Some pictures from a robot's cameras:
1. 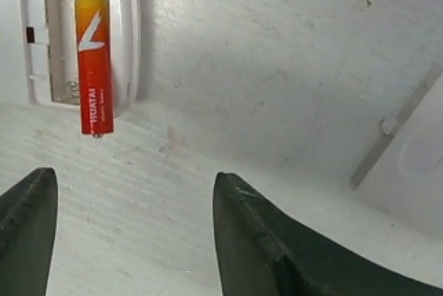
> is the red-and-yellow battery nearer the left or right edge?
left
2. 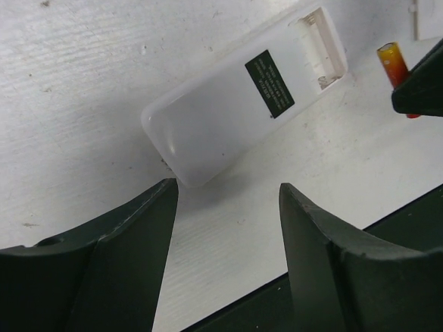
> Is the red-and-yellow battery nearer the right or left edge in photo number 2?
right
